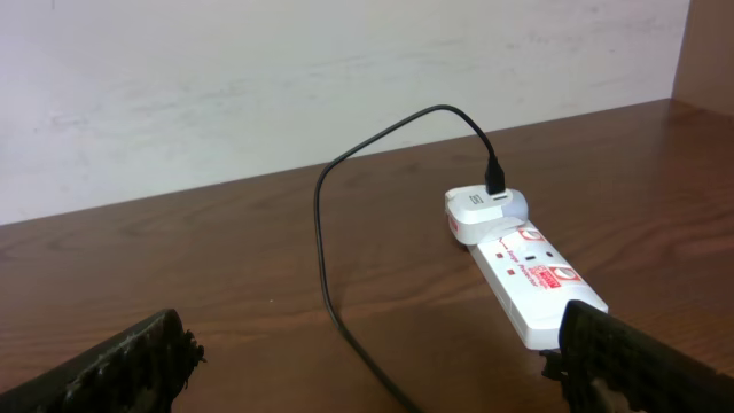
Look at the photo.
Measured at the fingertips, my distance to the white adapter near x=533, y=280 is 0.244 m.
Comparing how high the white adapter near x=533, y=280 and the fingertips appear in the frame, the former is higher.
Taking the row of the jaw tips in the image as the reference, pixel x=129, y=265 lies above it.
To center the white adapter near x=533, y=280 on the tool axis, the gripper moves 0.135 m to the right and 0.107 m down.
